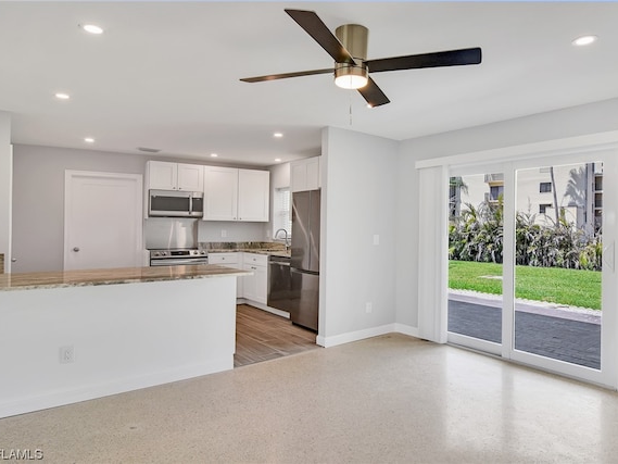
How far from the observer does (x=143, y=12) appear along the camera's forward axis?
212 cm

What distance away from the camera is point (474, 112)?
3749mm

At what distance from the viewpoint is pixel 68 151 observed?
234 inches

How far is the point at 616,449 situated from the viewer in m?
2.38

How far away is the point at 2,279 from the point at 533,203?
4.54 meters

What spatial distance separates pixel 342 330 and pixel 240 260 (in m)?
2.71

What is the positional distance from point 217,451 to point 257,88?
2.61 meters

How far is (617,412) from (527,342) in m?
1.08

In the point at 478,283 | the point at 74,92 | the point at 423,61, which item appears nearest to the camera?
the point at 423,61

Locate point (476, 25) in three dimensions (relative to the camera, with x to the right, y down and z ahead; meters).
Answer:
(0.91, -1.13, 2.16)

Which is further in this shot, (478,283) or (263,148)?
(263,148)

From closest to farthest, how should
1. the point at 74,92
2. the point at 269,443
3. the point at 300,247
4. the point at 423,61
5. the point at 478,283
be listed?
1. the point at 423,61
2. the point at 269,443
3. the point at 74,92
4. the point at 478,283
5. the point at 300,247

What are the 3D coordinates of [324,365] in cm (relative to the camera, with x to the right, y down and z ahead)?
(15, 128, 382)

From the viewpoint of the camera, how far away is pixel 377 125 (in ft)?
14.3

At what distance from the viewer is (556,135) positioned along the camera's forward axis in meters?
3.62

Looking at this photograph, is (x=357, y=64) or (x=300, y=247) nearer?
(x=357, y=64)

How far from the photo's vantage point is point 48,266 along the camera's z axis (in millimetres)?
5848

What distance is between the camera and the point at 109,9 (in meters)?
2.11

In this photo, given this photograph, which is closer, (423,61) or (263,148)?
(423,61)

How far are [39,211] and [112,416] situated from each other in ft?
13.7

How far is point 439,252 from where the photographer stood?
458cm

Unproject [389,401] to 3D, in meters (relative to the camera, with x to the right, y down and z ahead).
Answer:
(0.62, 1.29, 3.04)

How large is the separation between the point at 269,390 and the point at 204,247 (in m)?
4.19
